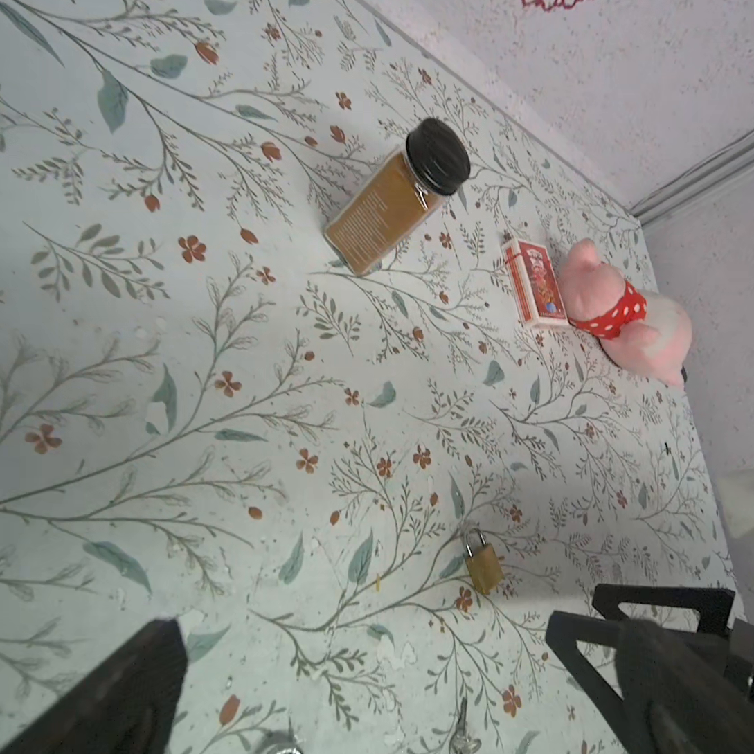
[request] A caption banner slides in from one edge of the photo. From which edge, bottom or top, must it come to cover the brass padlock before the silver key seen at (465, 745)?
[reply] top
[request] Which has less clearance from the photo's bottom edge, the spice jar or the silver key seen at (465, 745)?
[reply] the silver key
